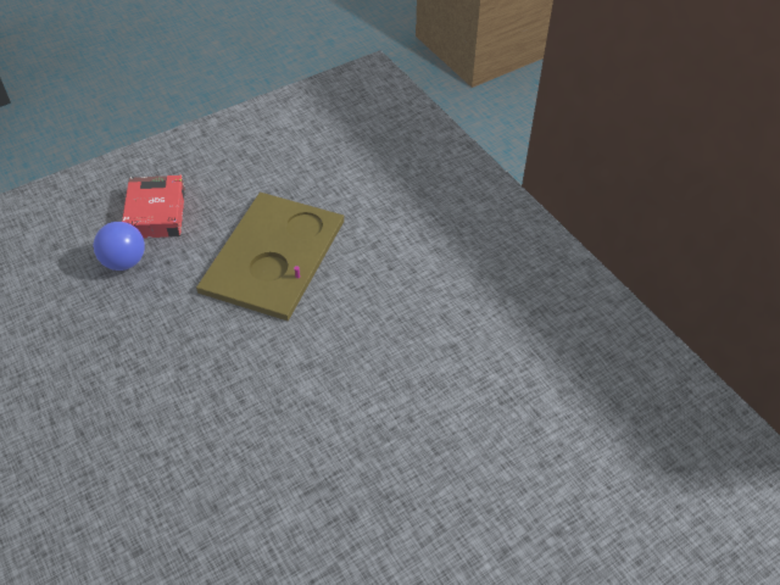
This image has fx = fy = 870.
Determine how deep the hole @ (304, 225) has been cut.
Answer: 0.3 cm
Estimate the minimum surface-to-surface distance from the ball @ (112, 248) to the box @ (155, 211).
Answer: 0.6 cm
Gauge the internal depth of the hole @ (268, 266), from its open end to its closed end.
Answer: 0.6 cm
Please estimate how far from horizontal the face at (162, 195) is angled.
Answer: 0°
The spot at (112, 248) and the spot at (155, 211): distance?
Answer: 6.6 cm
